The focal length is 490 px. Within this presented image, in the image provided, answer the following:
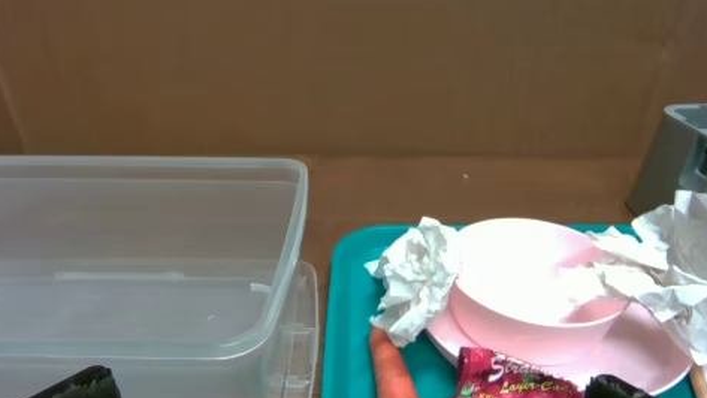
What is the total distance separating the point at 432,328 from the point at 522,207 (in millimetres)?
238

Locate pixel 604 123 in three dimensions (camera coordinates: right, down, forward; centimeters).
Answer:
(30.8, -9.2, 59.8)

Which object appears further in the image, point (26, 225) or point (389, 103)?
point (389, 103)

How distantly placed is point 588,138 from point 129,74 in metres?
0.562

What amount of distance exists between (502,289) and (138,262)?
11.49 inches

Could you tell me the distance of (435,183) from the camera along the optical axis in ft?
1.791

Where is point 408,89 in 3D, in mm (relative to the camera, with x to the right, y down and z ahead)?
(65, -129, 581)

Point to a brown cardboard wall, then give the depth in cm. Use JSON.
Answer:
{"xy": [320, 54], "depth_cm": 56.4}

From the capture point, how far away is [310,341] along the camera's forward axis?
324 millimetres

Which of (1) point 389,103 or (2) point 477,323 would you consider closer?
(2) point 477,323

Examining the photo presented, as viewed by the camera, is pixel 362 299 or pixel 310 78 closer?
pixel 362 299

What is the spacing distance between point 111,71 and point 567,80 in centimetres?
53.5

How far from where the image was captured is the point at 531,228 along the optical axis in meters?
0.374

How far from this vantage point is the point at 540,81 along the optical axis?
0.575 meters

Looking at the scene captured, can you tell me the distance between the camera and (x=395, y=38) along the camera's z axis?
55.5cm

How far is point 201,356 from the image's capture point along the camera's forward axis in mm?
190

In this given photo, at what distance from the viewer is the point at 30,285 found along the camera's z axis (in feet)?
1.252

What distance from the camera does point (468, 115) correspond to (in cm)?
59.6
